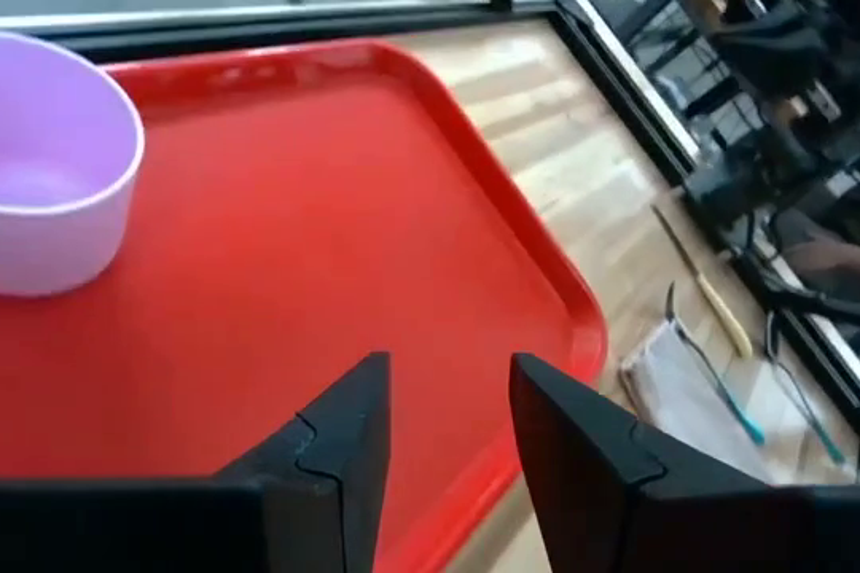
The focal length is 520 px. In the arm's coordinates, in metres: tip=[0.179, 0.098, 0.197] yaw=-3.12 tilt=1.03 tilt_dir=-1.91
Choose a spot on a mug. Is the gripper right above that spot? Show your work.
Mug: at (18, 166)
Where the gripper would land: (227, 521)
Gap right in the image ≈ -0.140 m
Gap up in the image ≈ 0.147 m
Image right, in the arm's axes = (cos(yaw), sin(yaw)) = (cos(-3.12), sin(-3.12)) = (-1.000, -0.022)
Image up, in the arm's axes = (-sin(yaw), cos(yaw)) = (0.022, -1.000)
Move = gap right × image right + gap up × image up = -0.140 × (-1.000, -0.022) + 0.147 × (0.022, -1.000) = (0.143, -0.144) m
Goal = tip + move = (0.179, 0.098) + (0.143, -0.144) = (0.322, -0.046) m
Distance to move = √(0.143² + (-0.144)²) = 0.203 m
Lined up (within 0.02 m)? 0.203 ≥ 0.02, so no
